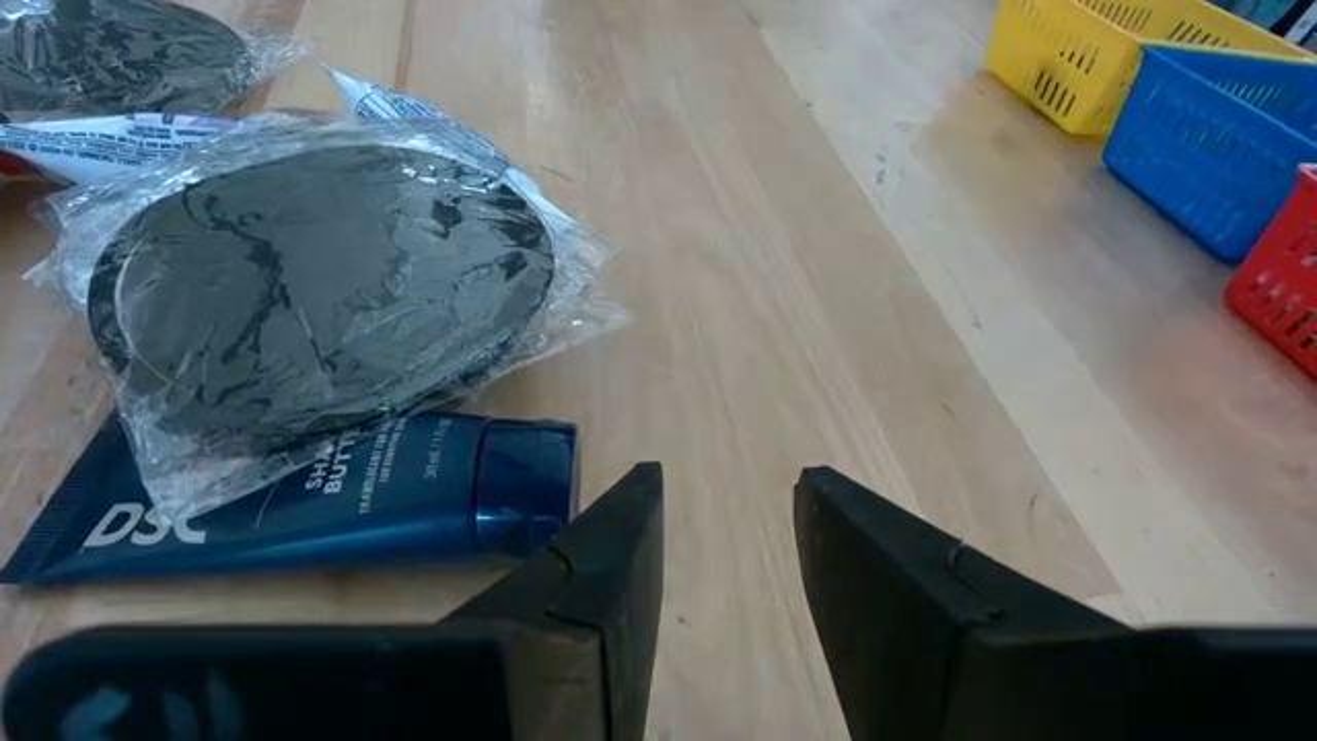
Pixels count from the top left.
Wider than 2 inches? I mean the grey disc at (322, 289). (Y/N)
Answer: Y
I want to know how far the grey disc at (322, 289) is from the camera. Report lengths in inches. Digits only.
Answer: 5.7
